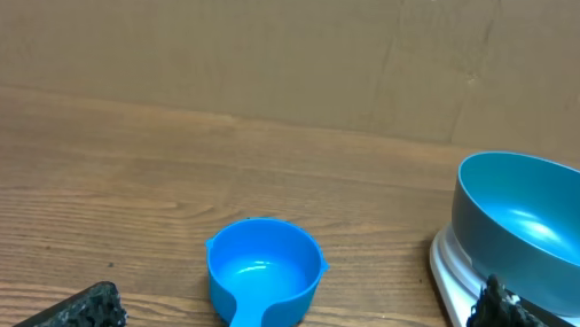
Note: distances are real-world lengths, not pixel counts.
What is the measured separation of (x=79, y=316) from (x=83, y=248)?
0.282 m

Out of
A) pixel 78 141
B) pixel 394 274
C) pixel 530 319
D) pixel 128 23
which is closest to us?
pixel 530 319

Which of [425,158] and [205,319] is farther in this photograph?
[425,158]

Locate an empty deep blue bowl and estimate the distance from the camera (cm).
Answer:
(564, 231), 34.8 cm

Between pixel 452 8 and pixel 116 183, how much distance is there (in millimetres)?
512

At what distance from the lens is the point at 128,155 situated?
1.539 feet

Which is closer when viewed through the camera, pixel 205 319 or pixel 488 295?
pixel 488 295

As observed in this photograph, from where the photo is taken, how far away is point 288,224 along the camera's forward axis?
310mm

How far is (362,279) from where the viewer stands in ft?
1.096

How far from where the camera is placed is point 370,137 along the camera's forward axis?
617 mm

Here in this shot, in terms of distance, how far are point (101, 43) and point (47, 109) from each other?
12.5 centimetres

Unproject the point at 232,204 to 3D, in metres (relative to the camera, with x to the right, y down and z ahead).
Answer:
(-0.063, 0.045, 0.408)

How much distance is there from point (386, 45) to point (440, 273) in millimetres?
371

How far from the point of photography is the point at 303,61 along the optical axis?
58.1 cm

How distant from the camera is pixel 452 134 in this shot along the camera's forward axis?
0.637m

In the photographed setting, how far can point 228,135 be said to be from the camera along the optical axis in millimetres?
549

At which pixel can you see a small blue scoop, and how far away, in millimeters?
(260, 286), 302 millimeters

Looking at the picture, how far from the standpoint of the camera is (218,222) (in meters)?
0.379

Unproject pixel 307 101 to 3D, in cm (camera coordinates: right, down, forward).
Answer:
(3.0, -10.1, 61.3)
